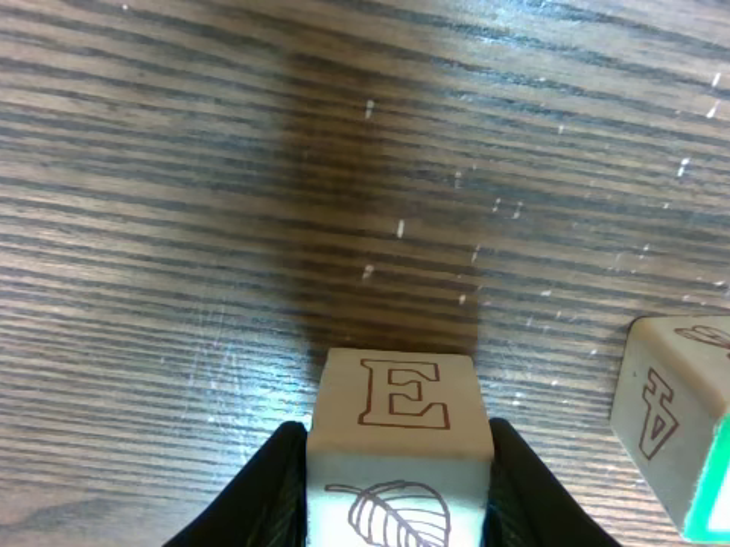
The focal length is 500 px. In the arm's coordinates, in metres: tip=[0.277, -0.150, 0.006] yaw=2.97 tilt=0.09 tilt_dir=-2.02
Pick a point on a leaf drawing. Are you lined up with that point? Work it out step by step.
Leaf drawing: at (399, 515)
Going straight down, the gripper lands at: (378, 449)
Offset right in the picture ≈ 0.003 m
Offset up in the picture ≈ -0.001 m
Picture right, in the arm's axes = (cos(yaw), sin(yaw)) = (cos(2.97), sin(2.97)) = (-0.985, 0.171)
Picture up, in the arm's axes = (-sin(yaw), cos(yaw)) = (-0.171, -0.985)
Move = offset right × picture right + offset up × picture up = 0.003 × (-0.985, 0.171) + (-0.001) × (-0.171, -0.985) = (-0.003, 0.001) m
New position = tip + move = (0.277, -0.150) + (-0.003, 0.001) = (0.274, -0.149) m
Length of the move = √((-0.003)² + 0.001²) = 0.003 m
Lined up (within 0.02 m)? 0.003 < 0.02, so yes
